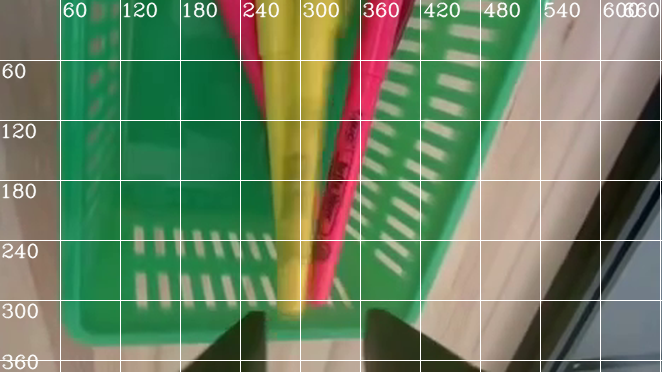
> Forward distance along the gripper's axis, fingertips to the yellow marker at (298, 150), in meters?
Approximately 0.039 m.
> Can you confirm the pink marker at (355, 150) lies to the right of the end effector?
Yes.
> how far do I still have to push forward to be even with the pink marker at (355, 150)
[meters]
Approximately 0.052 m.
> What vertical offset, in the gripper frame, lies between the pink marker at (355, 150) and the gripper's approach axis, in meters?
Up 0.034 m.
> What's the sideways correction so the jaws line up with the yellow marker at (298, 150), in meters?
Left 0.003 m.
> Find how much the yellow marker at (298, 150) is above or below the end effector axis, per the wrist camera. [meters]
Up 0.036 m.
